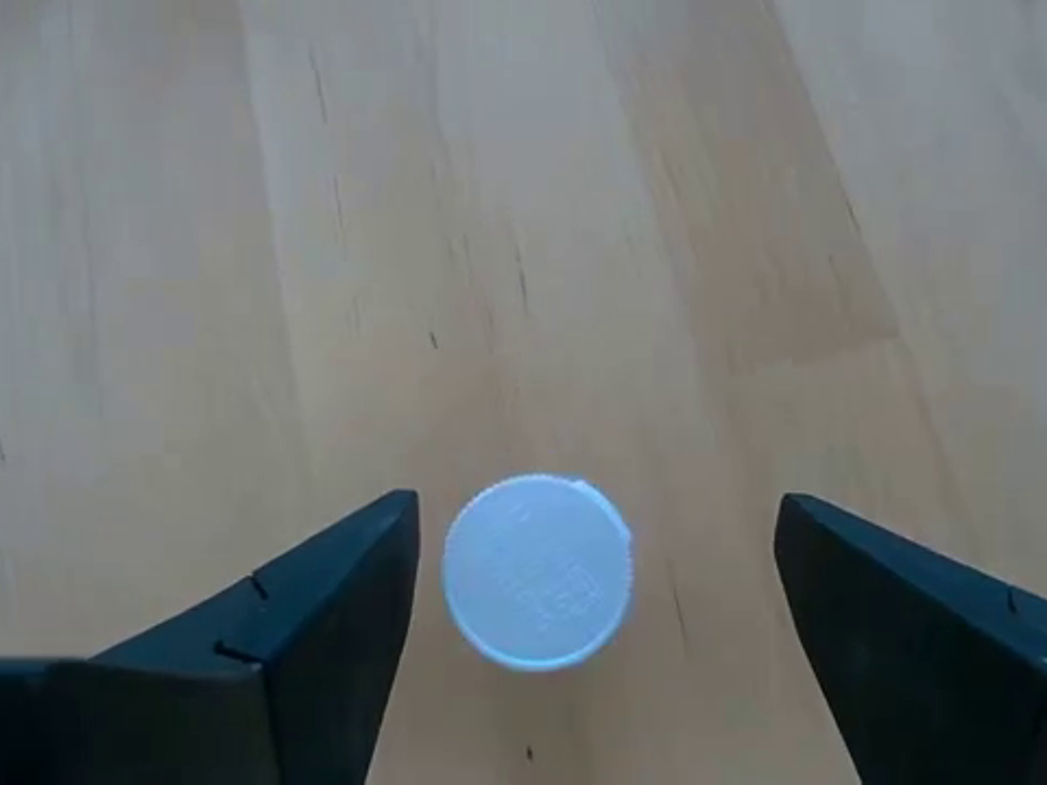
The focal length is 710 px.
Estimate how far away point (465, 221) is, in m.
0.173
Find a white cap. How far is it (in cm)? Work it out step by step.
Pixel: (539, 557)
Edge pixels: (537, 476), (537, 670)
Size in the image = 670 − 476 = 194 px
Real size ≈ 2.5 cm
Depth = focal length × real size / size in the image = 710 × 2.5 / 194 = 9.1 cm
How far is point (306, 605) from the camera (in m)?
0.069
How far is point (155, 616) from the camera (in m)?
0.153
